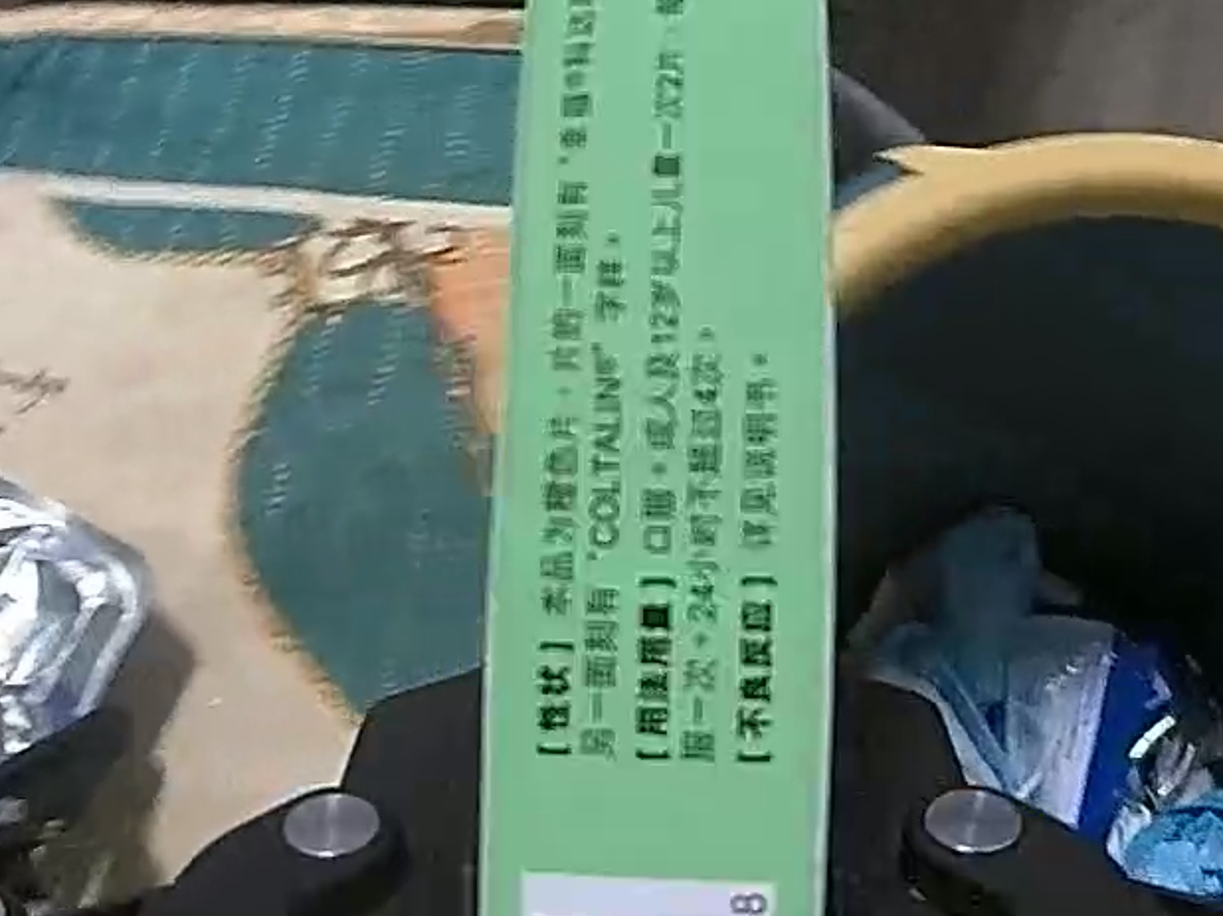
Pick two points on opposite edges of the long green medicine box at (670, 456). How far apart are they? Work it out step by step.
Actual span ~ 1.9 cm
Opposite edges: (498, 451), (836, 461)
Span in the image = sqrt((836 - 498)**2 + (461 - 451)**2) = 338 px
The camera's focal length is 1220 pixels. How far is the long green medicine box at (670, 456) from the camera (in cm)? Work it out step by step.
Distance from the camera = focal length * actual span / span in the image = 1220 * 1.9 / 338 = 6.9 cm
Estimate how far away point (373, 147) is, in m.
0.336
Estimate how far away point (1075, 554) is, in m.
0.426
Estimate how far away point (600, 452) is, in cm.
6.9
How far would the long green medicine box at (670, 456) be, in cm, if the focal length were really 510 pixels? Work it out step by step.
Distance from the camera = focal length * actual span / span in the image = 510 * 1.9 / 338 = 2.9 cm
